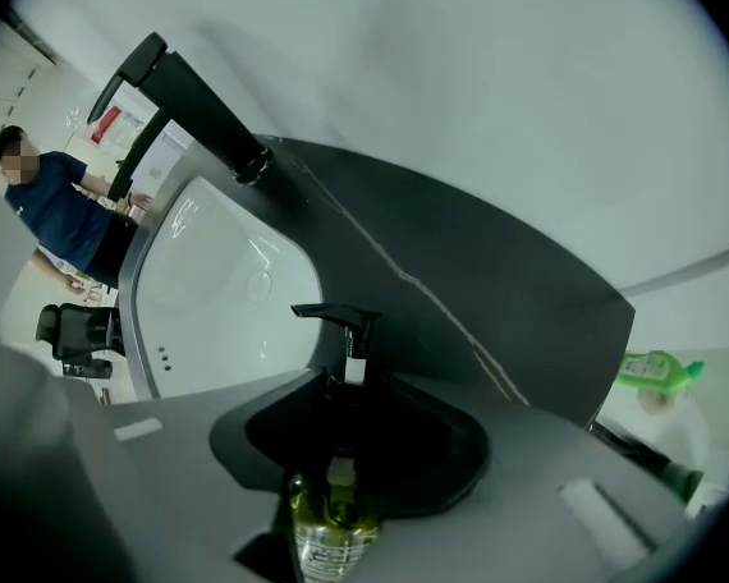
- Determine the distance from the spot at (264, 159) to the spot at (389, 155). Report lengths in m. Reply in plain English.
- The spot at (389, 155) lies at a distance from the spot at (264, 159) of about 0.165 m.
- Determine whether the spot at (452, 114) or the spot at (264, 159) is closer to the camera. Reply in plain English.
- In the comparison between the spot at (452, 114) and the spot at (264, 159), the closer to the camera is the spot at (452, 114).
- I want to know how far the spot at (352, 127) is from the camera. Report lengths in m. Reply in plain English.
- The distance from the camera to the spot at (352, 127) is 0.131 m.
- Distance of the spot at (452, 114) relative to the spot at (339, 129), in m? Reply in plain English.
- A string stretched from the spot at (339, 129) to the spot at (452, 114) would measure 0.107 m.
